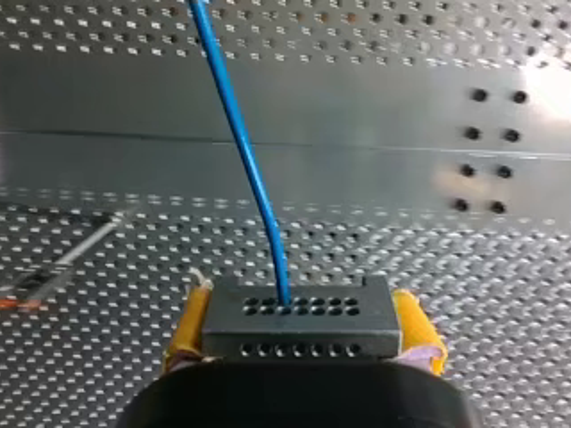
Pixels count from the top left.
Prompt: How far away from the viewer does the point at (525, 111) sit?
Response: 426 millimeters

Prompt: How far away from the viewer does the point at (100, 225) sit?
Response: 490 millimeters

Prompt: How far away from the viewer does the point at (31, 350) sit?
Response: 538 millimeters

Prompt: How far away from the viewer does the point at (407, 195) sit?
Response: 455 millimeters

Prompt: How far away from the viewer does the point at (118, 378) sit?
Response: 540 millimeters

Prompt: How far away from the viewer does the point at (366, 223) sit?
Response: 467 millimeters

